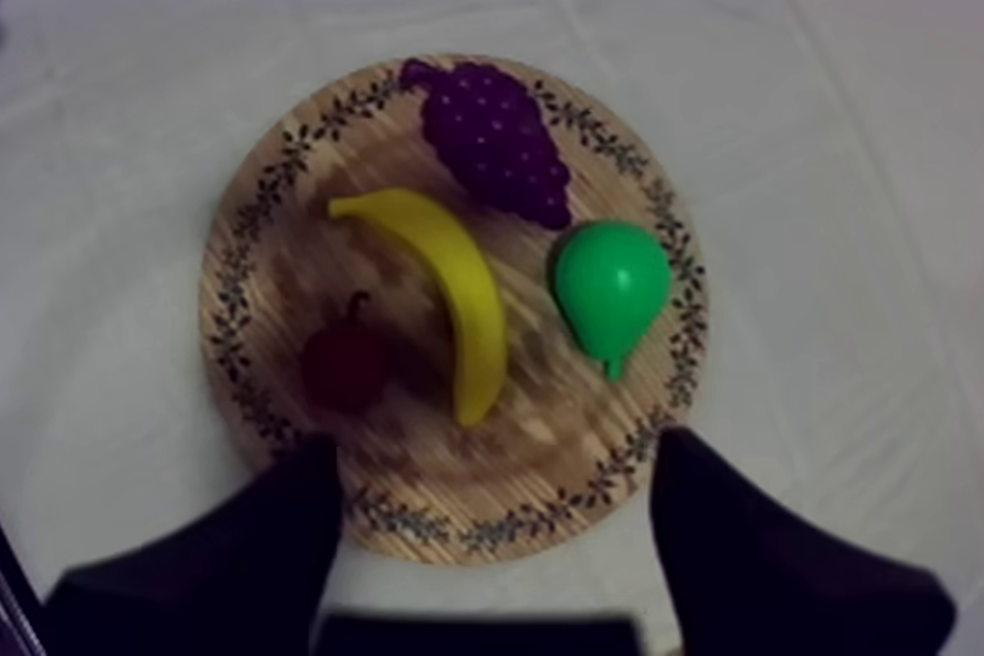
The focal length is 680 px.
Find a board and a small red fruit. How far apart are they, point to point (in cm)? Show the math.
Board: pixel (293, 192), depth ≈ 36.7 cm
Small red fruit: pixel (346, 363), depth ≈ 33.7 cm
Gap across the image ≈ 10.4 cm
Depth gap = 36.7 − 33.7 = 3.0 cm
Total distance = √(gap across the image² + depth gap²) = √(10.4² + 3.0²) = 10.8 cm
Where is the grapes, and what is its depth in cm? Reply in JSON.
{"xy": [494, 131], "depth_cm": 35.2}
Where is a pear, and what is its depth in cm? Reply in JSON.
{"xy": [611, 283], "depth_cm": 36.0}
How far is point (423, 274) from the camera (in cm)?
38.9
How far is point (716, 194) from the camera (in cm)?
44.4
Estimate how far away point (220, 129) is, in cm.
36.2
